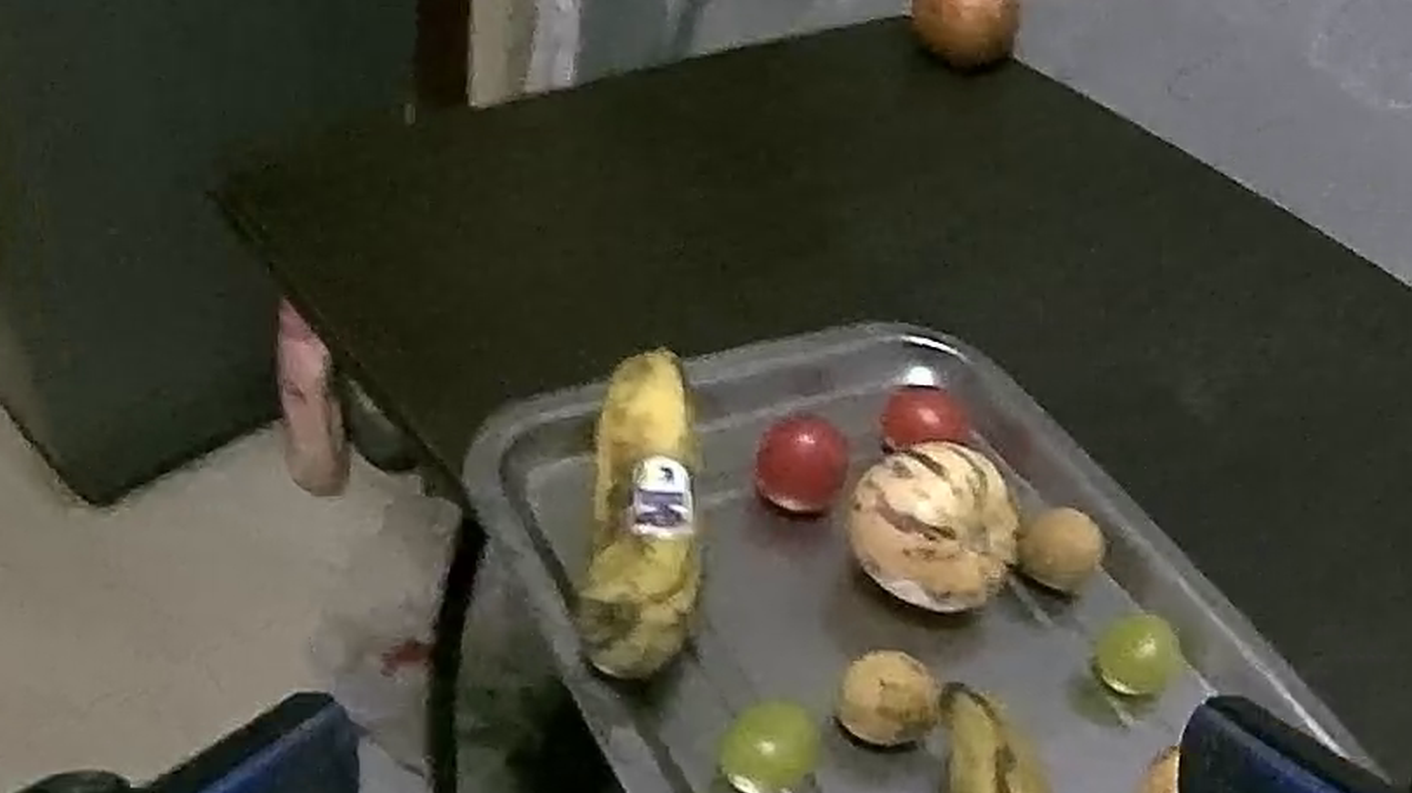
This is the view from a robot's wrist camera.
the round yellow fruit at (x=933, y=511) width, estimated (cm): 5
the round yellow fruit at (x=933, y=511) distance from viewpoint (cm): 38
